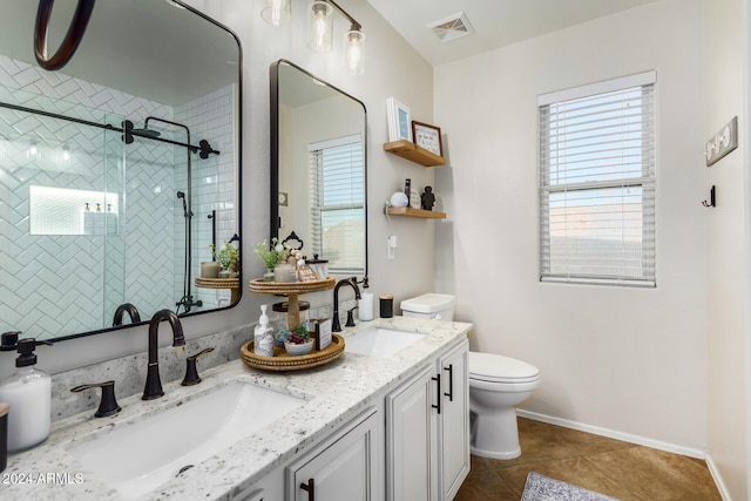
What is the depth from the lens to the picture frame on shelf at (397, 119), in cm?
235.2
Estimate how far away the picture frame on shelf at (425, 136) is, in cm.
271.5
